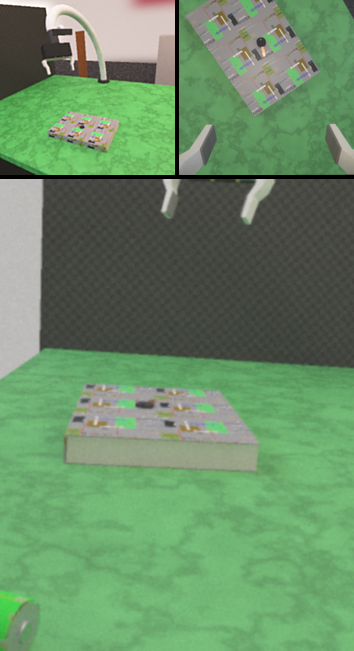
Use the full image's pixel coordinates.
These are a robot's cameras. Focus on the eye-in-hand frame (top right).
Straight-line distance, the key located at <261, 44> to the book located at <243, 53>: 4.2 centimetres.
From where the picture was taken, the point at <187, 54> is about 36.5 centimetres away.
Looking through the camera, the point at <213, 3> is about 33.7 centimetres away.
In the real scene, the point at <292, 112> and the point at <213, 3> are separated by 27.8 centimetres, point to point.
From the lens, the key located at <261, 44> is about 33.8 centimetres away.
